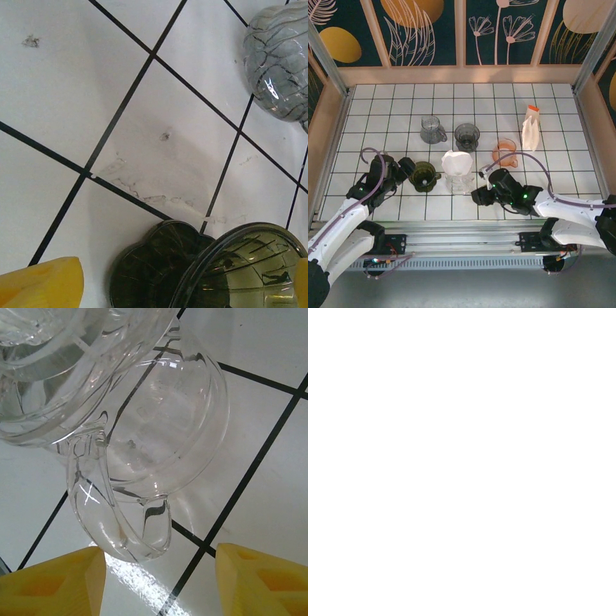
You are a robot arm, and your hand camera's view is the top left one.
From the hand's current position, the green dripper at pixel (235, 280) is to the right.
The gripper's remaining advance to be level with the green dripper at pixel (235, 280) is 6.0 cm.
